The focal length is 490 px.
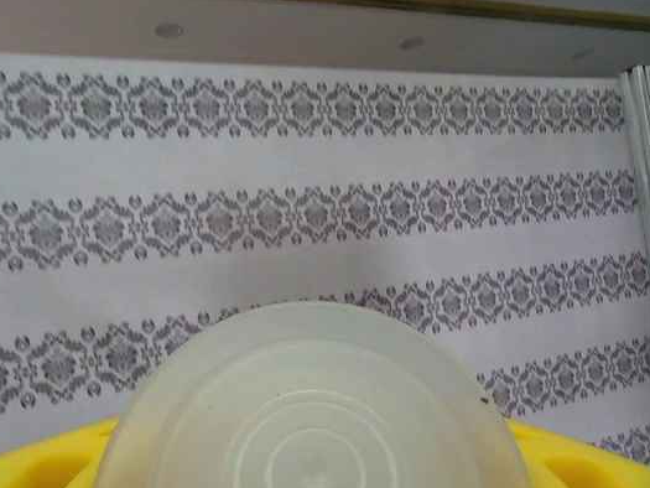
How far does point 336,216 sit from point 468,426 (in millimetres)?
542

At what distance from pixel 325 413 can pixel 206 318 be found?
1.600 ft

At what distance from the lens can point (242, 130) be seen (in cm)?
57.9

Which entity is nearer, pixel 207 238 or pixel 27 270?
pixel 27 270

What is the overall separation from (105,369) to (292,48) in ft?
8.660

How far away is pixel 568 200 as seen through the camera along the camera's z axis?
755mm

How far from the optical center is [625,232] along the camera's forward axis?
2.592 ft

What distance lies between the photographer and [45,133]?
495mm

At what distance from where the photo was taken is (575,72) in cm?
364.8

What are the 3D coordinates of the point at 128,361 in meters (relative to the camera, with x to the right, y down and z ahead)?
(-0.206, 0.123, 0.499)

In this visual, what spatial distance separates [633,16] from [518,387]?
3334 millimetres

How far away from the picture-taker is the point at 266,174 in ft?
1.914

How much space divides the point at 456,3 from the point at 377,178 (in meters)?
2.459

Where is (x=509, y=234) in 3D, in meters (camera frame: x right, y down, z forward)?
(0.265, -0.013, 0.708)

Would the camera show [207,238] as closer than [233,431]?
No

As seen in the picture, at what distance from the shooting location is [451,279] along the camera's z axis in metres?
0.662

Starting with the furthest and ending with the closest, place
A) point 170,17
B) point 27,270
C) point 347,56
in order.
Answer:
point 347,56 → point 170,17 → point 27,270

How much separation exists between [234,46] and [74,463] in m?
2.890

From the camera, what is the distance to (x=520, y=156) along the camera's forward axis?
28.80 inches

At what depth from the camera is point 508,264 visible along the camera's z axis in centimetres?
70.1

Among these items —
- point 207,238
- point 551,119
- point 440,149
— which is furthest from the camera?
point 551,119

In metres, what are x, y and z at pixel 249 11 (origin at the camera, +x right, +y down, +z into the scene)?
(-0.377, -1.154, 2.434)
